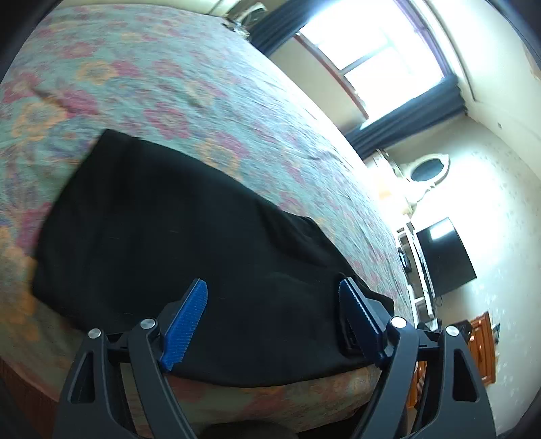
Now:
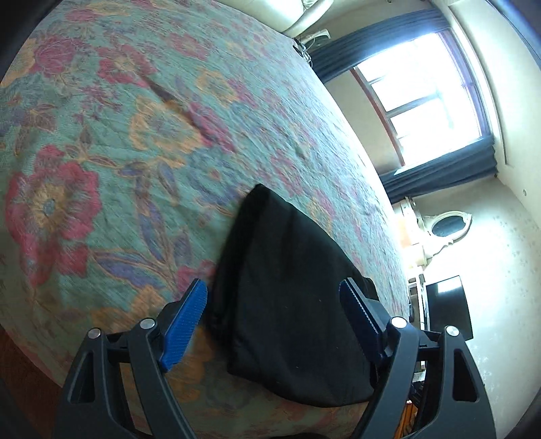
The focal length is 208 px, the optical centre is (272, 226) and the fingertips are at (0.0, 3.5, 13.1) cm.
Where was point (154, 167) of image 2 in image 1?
[21, 145]
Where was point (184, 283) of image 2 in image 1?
[26, 221]
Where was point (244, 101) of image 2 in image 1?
[124, 74]
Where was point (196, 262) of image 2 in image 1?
[38, 204]
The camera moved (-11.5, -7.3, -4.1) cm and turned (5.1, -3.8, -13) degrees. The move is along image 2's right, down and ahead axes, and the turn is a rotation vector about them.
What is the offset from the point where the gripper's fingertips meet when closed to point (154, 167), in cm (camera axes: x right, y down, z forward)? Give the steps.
Match in image 1: (21, 145)
Lens distortion: too large to triangulate
Estimated depth ~ 12.4 cm
Right of the camera ~ -8.3 cm
Down from the camera ~ -4.2 cm
From the fingertips = (right, down, depth) - fingertips = (-8.3, -4.2, 12.4) - (0.0, 3.5, 13.1) = (-8.3, -7.7, -0.7) cm
If I closed now, would that point be between the fingertips? no
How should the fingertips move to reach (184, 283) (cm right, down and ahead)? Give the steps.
Match in image 1: (26, 221)
Lens distortion: too large to triangulate
Estimated depth ~ 11.9 cm
Right of the camera ~ -5.5 cm
Down from the camera ~ 3.6 cm
From the fingertips = (right, down, depth) - fingertips = (-5.5, 3.6, 11.9) - (0.0, 3.5, 13.1) = (-5.5, 0.1, -1.2) cm
If I closed now, would that point be between the fingertips? no
